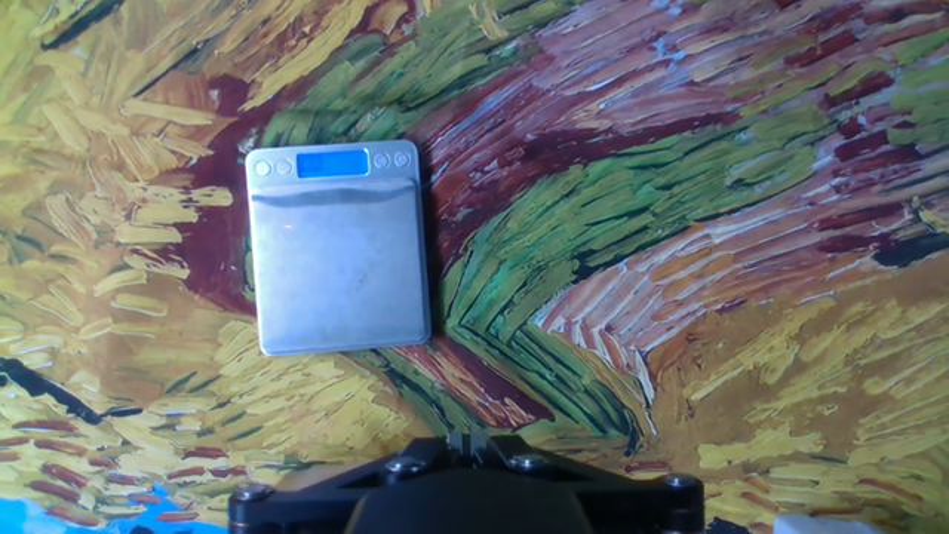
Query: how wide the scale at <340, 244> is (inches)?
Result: 4.0
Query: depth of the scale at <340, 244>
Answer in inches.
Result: 15.5
